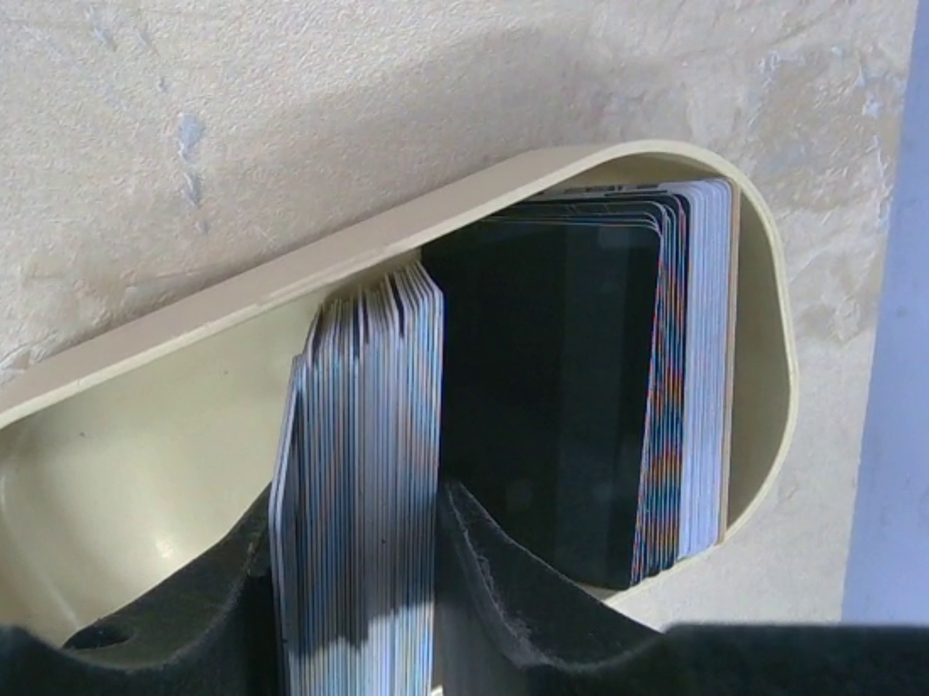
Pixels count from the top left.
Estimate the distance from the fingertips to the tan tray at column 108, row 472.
2.7 inches
